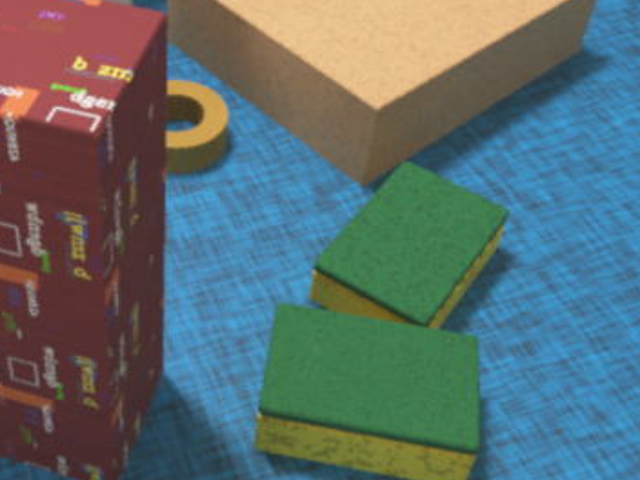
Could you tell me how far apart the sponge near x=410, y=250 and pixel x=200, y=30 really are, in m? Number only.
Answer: 0.199
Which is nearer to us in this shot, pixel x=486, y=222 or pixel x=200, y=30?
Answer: pixel x=486, y=222
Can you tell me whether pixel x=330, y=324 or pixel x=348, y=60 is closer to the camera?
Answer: pixel x=330, y=324
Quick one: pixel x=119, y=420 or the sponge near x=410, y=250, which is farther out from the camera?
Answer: sponge near x=410, y=250
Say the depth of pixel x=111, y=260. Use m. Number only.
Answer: 0.319
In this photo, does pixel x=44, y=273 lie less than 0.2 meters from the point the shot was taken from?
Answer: no
